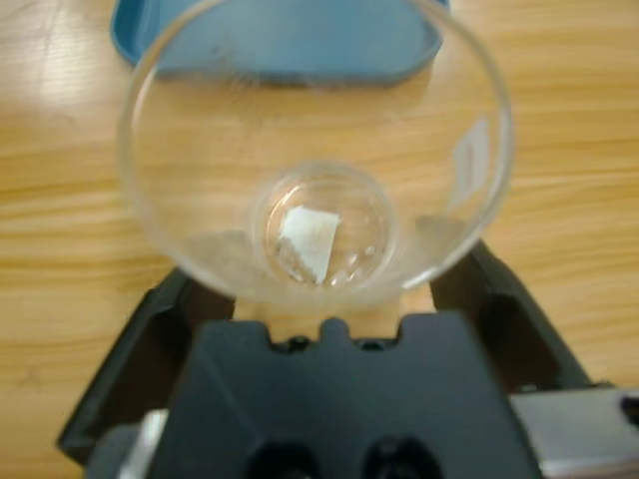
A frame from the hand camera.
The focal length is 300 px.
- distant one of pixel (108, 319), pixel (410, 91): pixel (410, 91)
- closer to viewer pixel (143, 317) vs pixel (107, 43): pixel (143, 317)
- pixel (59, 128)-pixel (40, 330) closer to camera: pixel (40, 330)
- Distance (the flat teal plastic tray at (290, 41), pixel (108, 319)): 16.1 cm
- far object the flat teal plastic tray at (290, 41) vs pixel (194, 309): the flat teal plastic tray at (290, 41)
